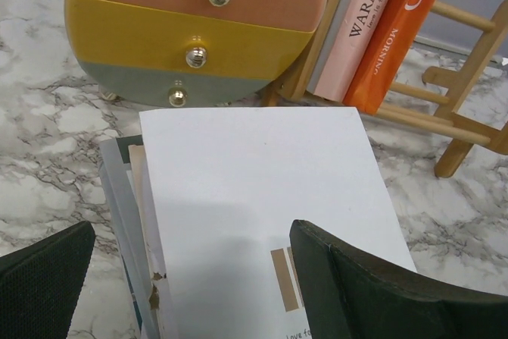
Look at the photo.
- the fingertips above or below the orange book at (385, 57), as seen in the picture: Below.
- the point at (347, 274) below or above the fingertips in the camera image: Below.
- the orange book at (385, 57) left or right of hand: Right.
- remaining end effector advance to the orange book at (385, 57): 22.2cm.
